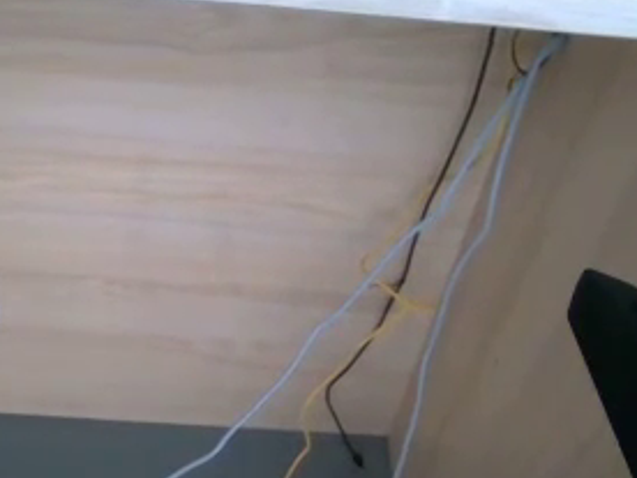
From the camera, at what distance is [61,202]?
0.981m

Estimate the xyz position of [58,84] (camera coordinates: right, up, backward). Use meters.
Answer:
(-0.291, 0.172, -0.879)

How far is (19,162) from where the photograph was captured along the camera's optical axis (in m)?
0.941

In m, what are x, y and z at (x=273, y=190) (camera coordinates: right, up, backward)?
(-0.056, 0.057, -0.989)

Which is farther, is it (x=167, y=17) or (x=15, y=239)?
(x=15, y=239)

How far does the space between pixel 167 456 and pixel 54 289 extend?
13.71 inches

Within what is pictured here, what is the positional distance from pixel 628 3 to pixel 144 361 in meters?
1.025

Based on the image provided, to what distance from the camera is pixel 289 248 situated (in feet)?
3.445

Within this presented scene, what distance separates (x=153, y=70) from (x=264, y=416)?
0.632m

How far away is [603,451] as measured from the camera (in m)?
0.668

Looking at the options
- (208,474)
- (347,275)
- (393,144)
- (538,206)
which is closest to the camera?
(538,206)

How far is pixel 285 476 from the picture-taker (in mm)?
1235

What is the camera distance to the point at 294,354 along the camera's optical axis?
1.184 meters

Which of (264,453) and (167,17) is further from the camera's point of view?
(264,453)

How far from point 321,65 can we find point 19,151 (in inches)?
14.70

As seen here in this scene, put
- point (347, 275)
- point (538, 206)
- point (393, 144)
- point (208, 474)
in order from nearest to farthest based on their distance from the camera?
1. point (538, 206)
2. point (393, 144)
3. point (347, 275)
4. point (208, 474)

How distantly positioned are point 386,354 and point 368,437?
0.202m

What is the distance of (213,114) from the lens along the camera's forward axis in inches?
36.04

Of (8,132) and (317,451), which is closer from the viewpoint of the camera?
(8,132)

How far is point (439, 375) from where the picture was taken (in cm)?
108.7

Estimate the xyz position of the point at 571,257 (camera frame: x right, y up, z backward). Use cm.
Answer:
(23.5, -2.1, -76.3)

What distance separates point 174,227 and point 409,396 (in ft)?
1.528

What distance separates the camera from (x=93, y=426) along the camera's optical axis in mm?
1258
